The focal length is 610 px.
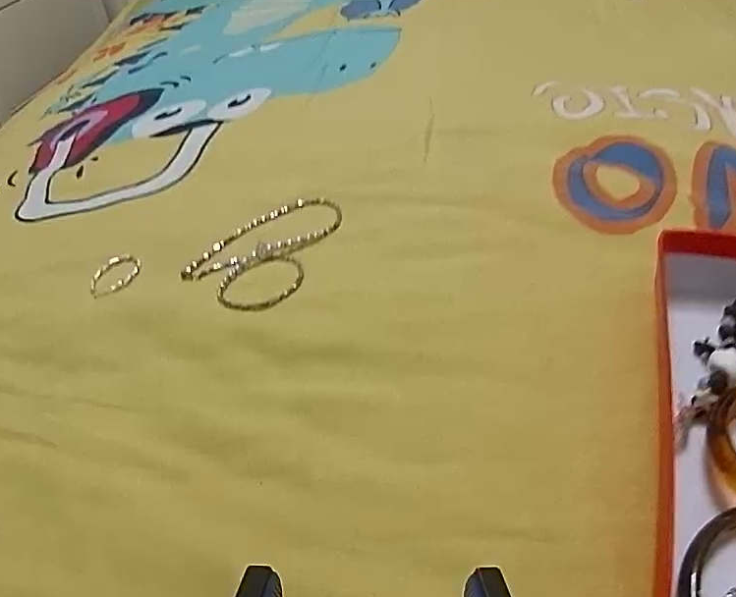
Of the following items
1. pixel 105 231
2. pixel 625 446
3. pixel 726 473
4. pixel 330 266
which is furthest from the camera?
pixel 105 231

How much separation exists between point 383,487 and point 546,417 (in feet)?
0.246

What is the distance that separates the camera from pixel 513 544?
204 mm

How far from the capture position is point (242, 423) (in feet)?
0.902

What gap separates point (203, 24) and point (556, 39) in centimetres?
68.8

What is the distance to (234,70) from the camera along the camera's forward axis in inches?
28.38

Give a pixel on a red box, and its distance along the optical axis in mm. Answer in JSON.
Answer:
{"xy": [673, 447], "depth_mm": 188}

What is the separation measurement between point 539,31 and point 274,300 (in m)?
0.529

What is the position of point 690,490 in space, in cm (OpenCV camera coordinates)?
(12.8, 7.0, 20.6)

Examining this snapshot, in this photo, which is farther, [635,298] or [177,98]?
[177,98]

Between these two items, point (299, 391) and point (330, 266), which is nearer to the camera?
point (299, 391)

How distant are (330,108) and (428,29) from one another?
0.876 feet

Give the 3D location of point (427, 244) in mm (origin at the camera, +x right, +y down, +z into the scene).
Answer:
(34, -32, 346)

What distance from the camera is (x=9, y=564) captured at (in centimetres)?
24.2

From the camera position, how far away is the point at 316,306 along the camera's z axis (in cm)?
32.3

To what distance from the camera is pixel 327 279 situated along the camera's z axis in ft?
1.115

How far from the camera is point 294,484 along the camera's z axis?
244 millimetres

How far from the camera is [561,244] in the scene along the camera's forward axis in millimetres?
327
